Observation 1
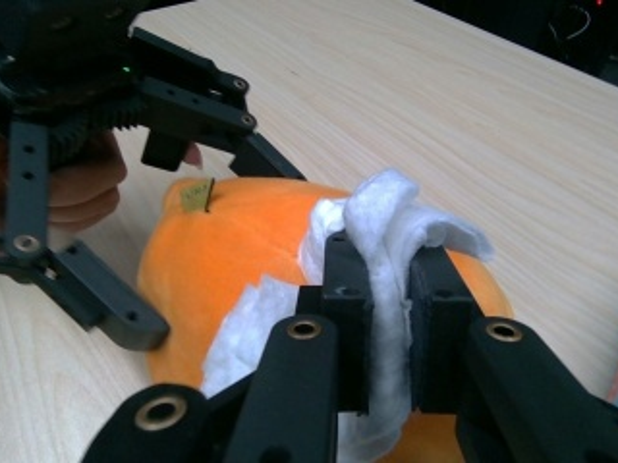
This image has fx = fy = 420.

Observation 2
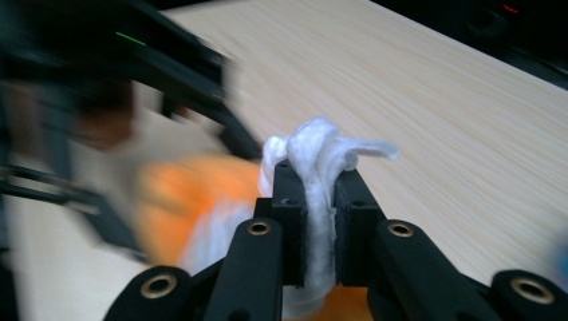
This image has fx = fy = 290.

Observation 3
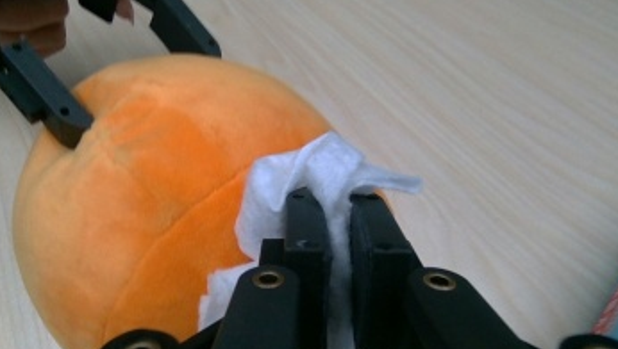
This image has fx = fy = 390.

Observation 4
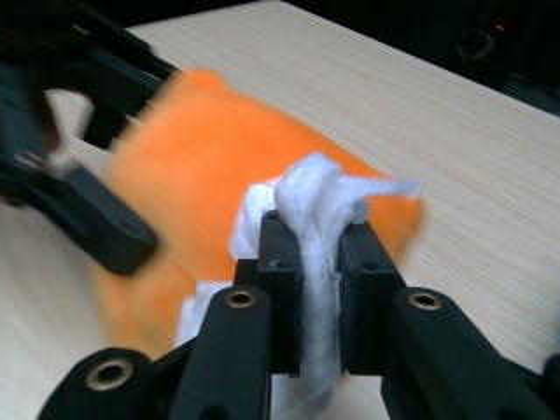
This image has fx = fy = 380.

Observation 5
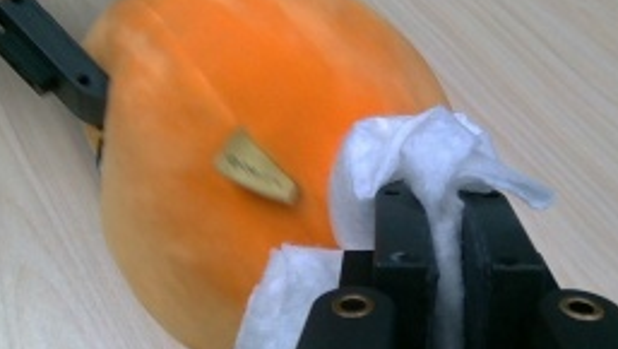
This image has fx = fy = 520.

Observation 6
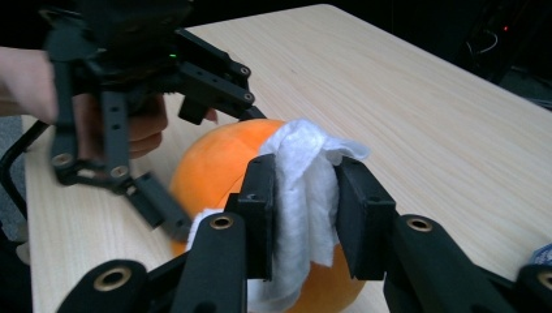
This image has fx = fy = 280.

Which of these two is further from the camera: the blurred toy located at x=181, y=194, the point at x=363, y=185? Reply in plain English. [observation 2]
Of the blurred toy located at x=181, y=194 and the point at x=363, y=185, the more remote from the camera is the blurred toy located at x=181, y=194.

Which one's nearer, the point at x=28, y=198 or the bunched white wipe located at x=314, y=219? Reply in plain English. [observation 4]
Checking the point at x=28, y=198 against the bunched white wipe located at x=314, y=219, the one with less depth is the bunched white wipe located at x=314, y=219.

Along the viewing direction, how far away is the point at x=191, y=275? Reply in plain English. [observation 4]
The z-distance from the camera to the point at x=191, y=275 is 10.5 cm.

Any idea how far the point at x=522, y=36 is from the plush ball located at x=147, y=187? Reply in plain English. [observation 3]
distance from the point at x=522, y=36 to the plush ball located at x=147, y=187 is roughly 33.7 cm

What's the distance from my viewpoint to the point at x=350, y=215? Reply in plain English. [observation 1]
From the lens, the point at x=350, y=215 is about 9.1 cm away.

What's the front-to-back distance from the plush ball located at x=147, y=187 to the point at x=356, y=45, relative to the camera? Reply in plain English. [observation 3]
Measured from the camera, the point at x=356, y=45 sits behind the plush ball located at x=147, y=187 by 19.6 cm.

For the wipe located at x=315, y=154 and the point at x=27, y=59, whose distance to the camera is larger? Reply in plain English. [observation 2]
Comparing the wipe located at x=315, y=154 with the point at x=27, y=59, the object at greater depth is the point at x=27, y=59.

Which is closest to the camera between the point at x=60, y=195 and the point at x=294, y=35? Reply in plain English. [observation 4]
Of the two, the point at x=60, y=195 and the point at x=294, y=35, the one nearest the camera is the point at x=60, y=195.

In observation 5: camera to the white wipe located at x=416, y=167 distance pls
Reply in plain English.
The white wipe located at x=416, y=167 is at a depth of 9.4 cm.

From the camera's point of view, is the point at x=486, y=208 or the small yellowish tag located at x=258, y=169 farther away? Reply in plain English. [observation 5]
Looking at the small yellowish tag located at x=258, y=169 and the point at x=486, y=208, the one further back is the small yellowish tag located at x=258, y=169.

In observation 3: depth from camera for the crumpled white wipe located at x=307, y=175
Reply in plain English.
The distance between the camera and the crumpled white wipe located at x=307, y=175 comes out to 9.4 cm.

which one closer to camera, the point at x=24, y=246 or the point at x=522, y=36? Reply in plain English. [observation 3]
Between the point at x=522, y=36 and the point at x=24, y=246, the nearer to the camera turns out to be the point at x=24, y=246.

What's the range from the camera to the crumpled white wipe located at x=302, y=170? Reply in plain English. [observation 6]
The distance between the camera and the crumpled white wipe located at x=302, y=170 comes out to 8.4 cm.

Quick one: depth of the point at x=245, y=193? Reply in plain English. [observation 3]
The estimated depth of the point at x=245, y=193 from the camera is 9.4 cm.

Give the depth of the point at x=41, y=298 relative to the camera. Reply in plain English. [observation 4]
Along the camera's viewing axis, the point at x=41, y=298 is 22.1 cm out.

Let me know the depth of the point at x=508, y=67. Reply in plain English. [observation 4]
The estimated depth of the point at x=508, y=67 from the camera is 140.7 cm.

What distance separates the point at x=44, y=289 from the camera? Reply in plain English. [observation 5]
The point at x=44, y=289 sits 21.7 cm from the camera.

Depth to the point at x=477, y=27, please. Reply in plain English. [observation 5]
From the look of it, the point at x=477, y=27 is 31.9 cm from the camera.

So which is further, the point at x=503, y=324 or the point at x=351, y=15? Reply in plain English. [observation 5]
In terms of distance to the camera, between the point at x=503, y=324 and the point at x=351, y=15 the larger belongs to the point at x=351, y=15.

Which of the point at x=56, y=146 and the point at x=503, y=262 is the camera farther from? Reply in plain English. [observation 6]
Between the point at x=56, y=146 and the point at x=503, y=262, the one lying at greater depth is the point at x=503, y=262.

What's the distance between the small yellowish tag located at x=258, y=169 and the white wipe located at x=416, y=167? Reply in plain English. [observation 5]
Straight-line distance, the small yellowish tag located at x=258, y=169 to the white wipe located at x=416, y=167: 3.6 cm.

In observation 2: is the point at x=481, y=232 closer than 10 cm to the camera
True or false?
False.

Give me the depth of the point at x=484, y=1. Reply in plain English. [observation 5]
Seen from the camera, the point at x=484, y=1 lies at a depth of 33.6 cm.

